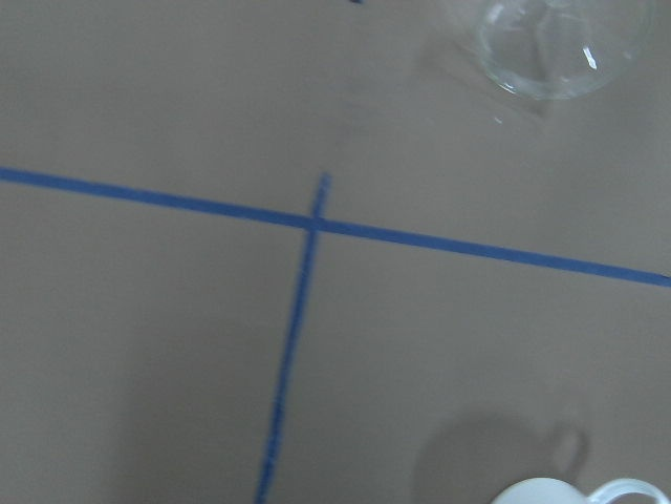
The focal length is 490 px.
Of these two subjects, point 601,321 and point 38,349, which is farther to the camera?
point 601,321

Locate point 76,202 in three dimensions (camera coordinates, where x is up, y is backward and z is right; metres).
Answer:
(0.038, -0.347, -0.185)

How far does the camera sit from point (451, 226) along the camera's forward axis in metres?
0.378

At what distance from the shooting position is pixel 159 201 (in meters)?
0.354

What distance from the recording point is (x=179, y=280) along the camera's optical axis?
355 mm

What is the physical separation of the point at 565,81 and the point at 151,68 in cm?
32.0

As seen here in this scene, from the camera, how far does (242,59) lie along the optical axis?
361 mm

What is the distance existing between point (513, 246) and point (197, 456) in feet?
0.938

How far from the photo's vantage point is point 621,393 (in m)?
0.394

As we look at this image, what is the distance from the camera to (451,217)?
0.378 meters

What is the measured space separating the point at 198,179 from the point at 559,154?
281 mm

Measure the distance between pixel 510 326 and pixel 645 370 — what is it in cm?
12.3

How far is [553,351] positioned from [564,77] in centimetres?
21.9

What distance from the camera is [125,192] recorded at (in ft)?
1.150

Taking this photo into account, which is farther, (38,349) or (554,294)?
(554,294)

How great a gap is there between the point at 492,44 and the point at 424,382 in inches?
10.61

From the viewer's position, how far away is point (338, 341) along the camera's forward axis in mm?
367

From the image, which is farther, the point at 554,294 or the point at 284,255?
the point at 554,294

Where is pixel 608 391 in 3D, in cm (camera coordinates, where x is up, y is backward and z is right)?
(-11.0, -39.2, 22.0)

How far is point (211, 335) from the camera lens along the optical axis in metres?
0.357

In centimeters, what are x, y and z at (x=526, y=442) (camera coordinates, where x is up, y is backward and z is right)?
(-14.8, -38.4, 15.0)
